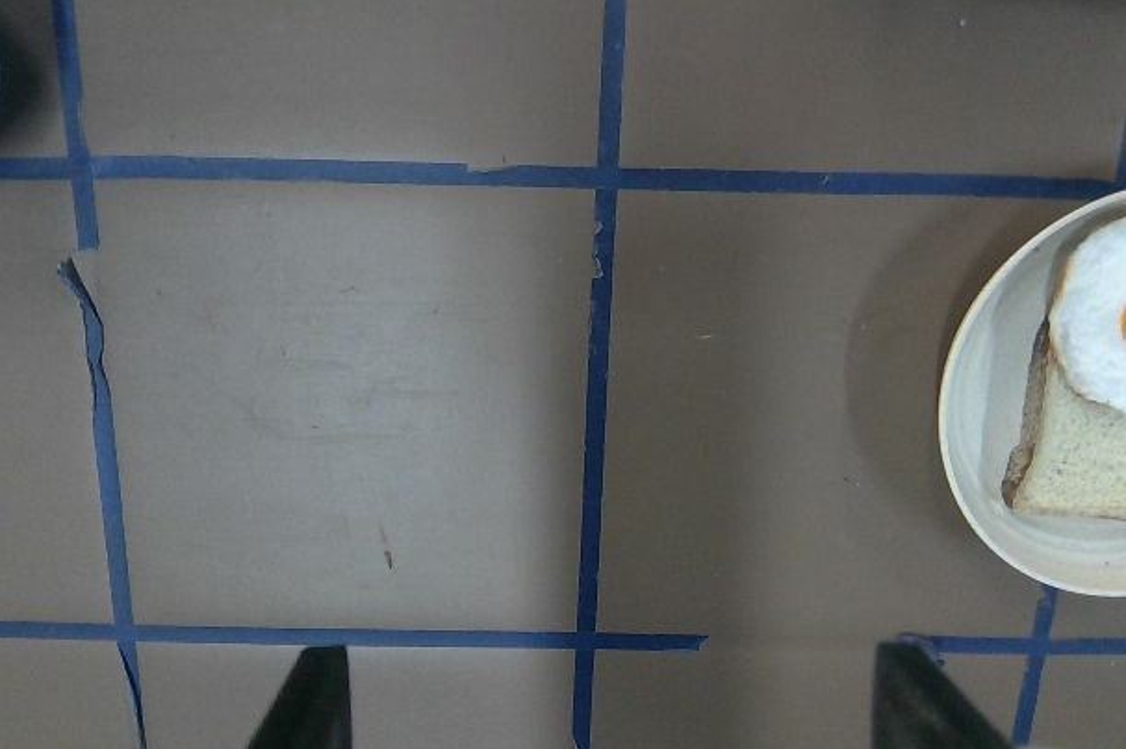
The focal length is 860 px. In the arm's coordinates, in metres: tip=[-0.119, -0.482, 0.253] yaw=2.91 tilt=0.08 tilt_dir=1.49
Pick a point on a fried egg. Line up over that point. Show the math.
Fried egg: at (1086, 317)
Where the gripper would land: (559, 370)
Error right in the picture ≈ 0.237 m
Error up in the picture ≈ 0.024 m
Picture right, in the arm's axes = (cos(yaw), sin(yaw)) = (cos(2.91), sin(2.91)) = (-0.973, 0.230)
Picture up, in the arm's axes = (-sin(yaw), cos(yaw)) = (-0.230, -0.973)
Move = error right × picture right + error up × picture up = 0.237 × (-0.973, 0.230) + 0.024 × (-0.230, -0.973) = (-0.236, 0.031) m
Goal = tip + move = (-0.119, -0.482) + (-0.236, 0.031) = (-0.355, -0.451) m
Distance to move = √((-0.236)² + 0.031²) = 0.238 m
Lined up before moving (within 0.02 m)? 0.238 ≥ 0.02, so no
